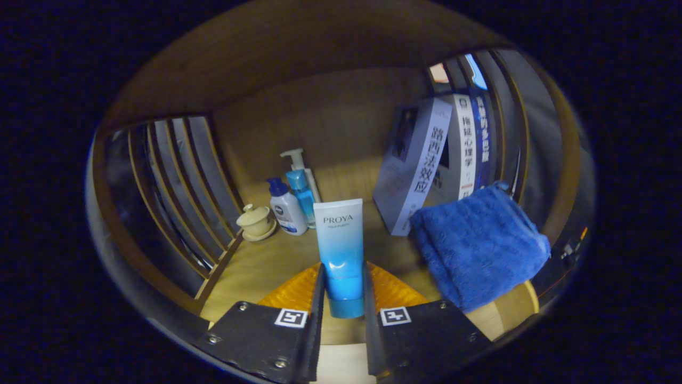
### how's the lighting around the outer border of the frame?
very dark, almost black

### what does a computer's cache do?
It keeps recently or often used data somewhere fast so it can be fetched again quickly.

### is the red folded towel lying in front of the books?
the towel there is blue, not red

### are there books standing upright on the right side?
yes, several

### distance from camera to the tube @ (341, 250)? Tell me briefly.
In this image, the depth of the tube @ (341, 250) is roughly 0.131 meters.

